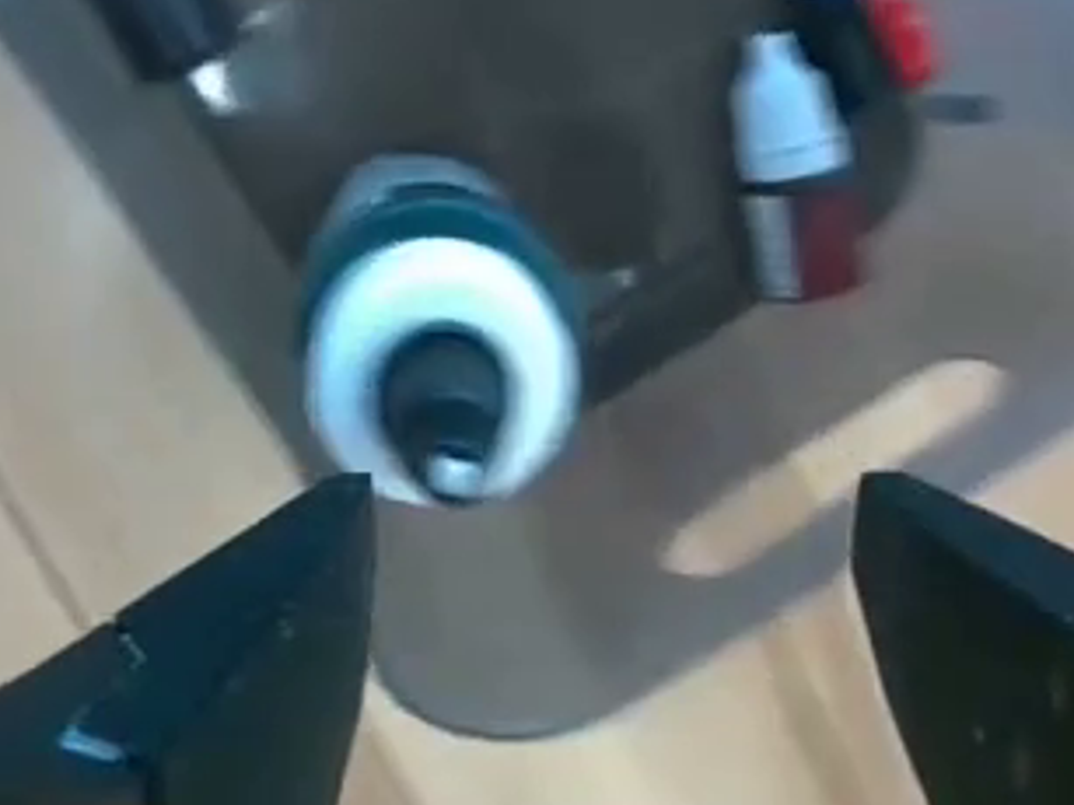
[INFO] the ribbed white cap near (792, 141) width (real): 2 centimetres
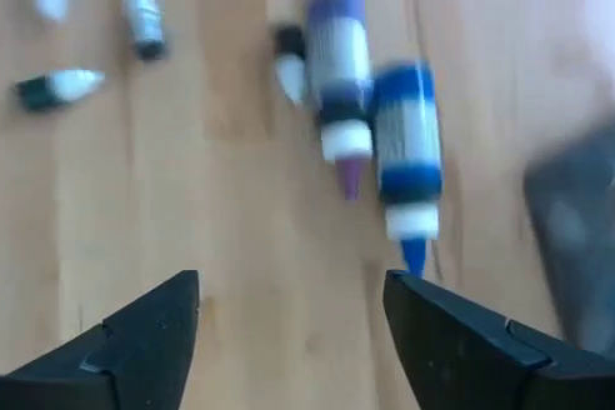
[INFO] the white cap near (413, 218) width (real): 2 centimetres
